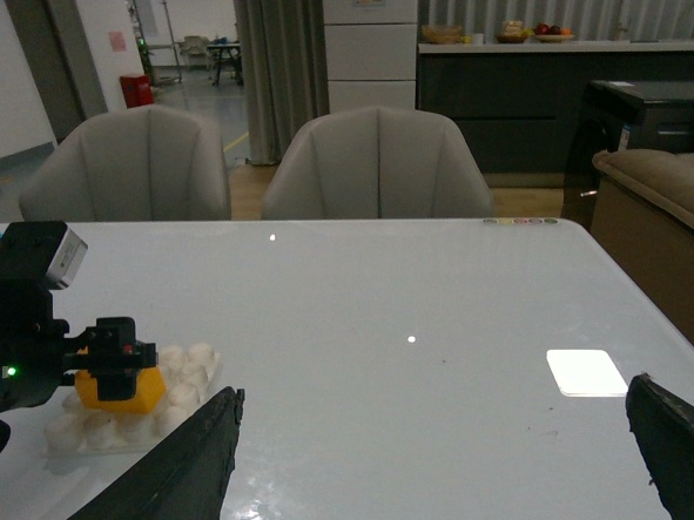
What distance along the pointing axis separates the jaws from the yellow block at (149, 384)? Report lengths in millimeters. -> 239
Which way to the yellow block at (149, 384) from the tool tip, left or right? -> left
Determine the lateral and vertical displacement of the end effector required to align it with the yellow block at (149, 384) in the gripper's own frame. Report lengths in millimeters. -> 211 to the left, then 213 down
